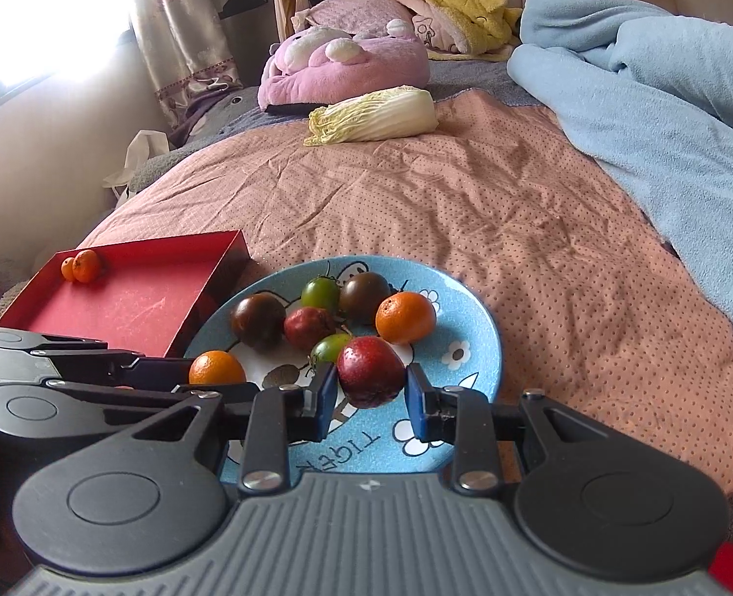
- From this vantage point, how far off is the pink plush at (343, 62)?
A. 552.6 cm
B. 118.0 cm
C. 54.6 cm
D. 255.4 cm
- C. 54.6 cm
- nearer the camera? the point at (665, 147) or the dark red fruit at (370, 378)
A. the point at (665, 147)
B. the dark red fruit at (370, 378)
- B. the dark red fruit at (370, 378)
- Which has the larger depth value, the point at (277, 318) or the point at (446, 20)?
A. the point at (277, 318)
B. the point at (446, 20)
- B. the point at (446, 20)
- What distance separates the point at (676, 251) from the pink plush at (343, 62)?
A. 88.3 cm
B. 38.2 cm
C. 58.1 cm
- C. 58.1 cm
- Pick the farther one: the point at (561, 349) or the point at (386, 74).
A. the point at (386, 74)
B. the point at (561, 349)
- A. the point at (386, 74)
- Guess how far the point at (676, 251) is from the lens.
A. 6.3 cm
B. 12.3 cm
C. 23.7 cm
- C. 23.7 cm
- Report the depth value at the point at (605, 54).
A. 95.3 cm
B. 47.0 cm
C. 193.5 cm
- B. 47.0 cm
